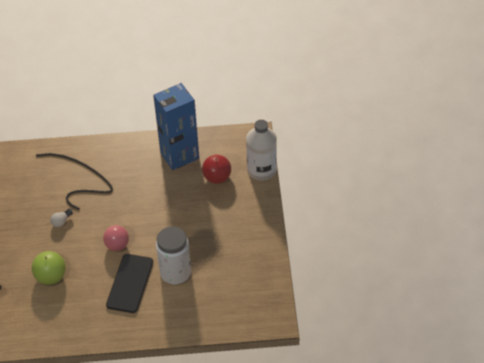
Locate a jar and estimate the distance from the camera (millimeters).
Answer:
[173,255], 2280 millimeters

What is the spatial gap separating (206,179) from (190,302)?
1.100ft

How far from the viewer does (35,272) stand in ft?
7.656

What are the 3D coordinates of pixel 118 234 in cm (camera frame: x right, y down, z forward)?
(-26.8, 11.4, 238.7)

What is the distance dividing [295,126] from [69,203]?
120.9 centimetres

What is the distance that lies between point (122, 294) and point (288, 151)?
1.255 meters

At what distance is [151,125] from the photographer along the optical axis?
356.8cm

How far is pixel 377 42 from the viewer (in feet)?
12.415

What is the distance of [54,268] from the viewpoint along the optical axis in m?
2.330

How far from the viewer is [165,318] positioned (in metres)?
2.314

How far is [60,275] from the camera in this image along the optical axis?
2342 millimetres

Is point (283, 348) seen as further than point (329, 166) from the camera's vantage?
No

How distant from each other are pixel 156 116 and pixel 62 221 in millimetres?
315

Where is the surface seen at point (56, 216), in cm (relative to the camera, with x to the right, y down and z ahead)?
(-41.2, 7.8, 244.7)

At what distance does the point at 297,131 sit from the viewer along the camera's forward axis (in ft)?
11.599

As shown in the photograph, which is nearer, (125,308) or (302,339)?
(125,308)

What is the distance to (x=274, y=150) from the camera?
2.486 m

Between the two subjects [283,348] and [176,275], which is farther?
[283,348]
